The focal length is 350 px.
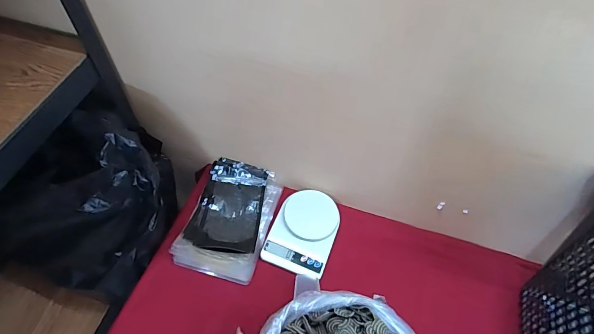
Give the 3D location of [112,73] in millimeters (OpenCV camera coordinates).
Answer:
(-338, -171, 633)

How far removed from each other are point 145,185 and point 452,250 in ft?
2.097

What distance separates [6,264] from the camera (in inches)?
33.87

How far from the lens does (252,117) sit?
751mm

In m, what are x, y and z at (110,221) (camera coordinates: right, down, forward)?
(-0.336, 0.097, 0.623)

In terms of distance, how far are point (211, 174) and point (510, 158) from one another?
0.589m

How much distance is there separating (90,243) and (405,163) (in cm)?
63.3

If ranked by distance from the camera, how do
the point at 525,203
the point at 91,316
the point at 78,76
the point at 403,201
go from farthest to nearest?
the point at 91,316
the point at 403,201
the point at 525,203
the point at 78,76

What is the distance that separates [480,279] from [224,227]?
0.523 metres

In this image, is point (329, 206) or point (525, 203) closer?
point (525, 203)

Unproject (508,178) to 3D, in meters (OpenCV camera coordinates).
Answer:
(0.377, 0.020, 0.616)

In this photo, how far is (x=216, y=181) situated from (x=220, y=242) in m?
0.142

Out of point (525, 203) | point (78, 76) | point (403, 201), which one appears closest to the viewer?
point (78, 76)

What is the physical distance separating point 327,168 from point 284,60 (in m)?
0.241

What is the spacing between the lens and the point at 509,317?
63.9 cm

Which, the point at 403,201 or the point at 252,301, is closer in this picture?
the point at 252,301

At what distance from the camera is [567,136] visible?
0.543 m

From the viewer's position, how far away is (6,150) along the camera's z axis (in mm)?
476

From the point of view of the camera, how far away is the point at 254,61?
2.263 feet

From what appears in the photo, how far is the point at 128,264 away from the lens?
2.192 ft

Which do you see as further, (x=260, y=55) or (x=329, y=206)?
(x=329, y=206)

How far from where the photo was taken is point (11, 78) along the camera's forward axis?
532 millimetres

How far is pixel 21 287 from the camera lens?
84.7 cm
